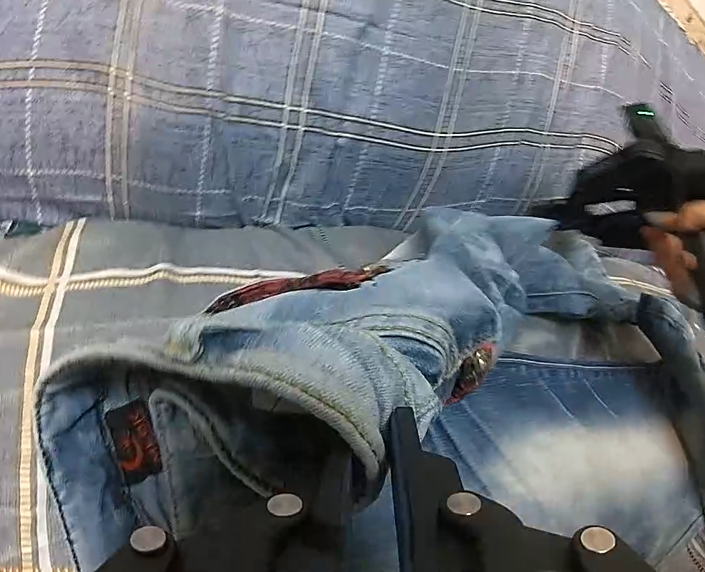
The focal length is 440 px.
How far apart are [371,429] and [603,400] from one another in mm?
258

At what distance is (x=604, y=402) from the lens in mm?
283

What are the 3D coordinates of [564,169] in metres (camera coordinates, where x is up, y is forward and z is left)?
(0.150, 0.495, -0.266)

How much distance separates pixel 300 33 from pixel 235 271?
205 millimetres

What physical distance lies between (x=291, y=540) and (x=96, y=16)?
0.367 m

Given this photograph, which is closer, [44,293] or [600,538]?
[600,538]

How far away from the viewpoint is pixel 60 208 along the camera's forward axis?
1.017 ft

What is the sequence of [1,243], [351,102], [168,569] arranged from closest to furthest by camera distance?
1. [168,569]
2. [1,243]
3. [351,102]

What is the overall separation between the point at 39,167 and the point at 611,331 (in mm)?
525

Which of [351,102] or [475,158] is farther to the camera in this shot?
[475,158]

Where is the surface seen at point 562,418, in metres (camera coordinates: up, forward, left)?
(-0.089, 0.263, -0.142)

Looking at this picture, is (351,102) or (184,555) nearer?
(184,555)

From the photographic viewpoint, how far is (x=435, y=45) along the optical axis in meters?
0.373

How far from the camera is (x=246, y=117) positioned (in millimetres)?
336

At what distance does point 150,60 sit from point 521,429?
377mm

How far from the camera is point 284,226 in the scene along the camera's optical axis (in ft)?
1.309

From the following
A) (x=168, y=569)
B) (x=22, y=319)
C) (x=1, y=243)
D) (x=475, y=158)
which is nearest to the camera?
(x=168, y=569)

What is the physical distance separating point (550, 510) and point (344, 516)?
190 millimetres

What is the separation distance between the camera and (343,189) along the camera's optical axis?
407 mm

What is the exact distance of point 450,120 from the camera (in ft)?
1.355

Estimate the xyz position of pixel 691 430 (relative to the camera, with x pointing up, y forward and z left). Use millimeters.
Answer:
(-118, 272, -285)

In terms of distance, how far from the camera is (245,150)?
35.0cm

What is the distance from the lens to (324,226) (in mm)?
418
